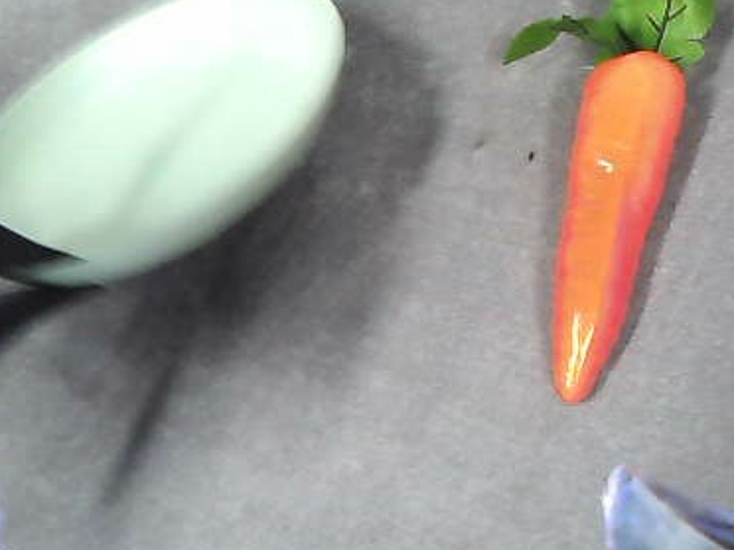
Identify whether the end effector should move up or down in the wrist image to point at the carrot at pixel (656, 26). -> up
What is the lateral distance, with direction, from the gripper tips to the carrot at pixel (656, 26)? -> 139 mm to the right
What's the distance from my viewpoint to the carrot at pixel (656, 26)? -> 357 mm
